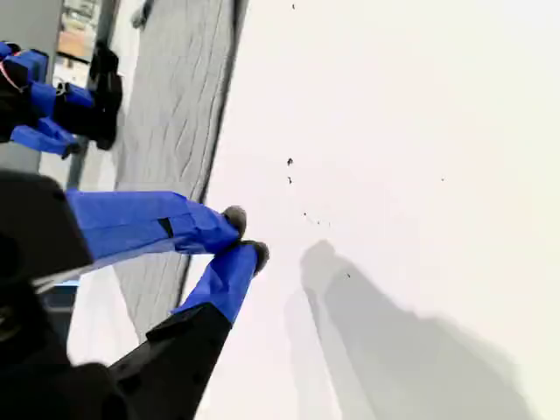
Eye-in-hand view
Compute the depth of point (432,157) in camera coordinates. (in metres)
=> Approximately 0.118 m.
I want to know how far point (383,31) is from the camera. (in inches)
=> Approximately 5.6 in.
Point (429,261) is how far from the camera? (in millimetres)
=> Approximately 113 mm.
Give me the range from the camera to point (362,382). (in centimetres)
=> Approximately 12.7 cm.
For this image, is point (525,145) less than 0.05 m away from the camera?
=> No.
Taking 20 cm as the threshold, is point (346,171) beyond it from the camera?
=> No.
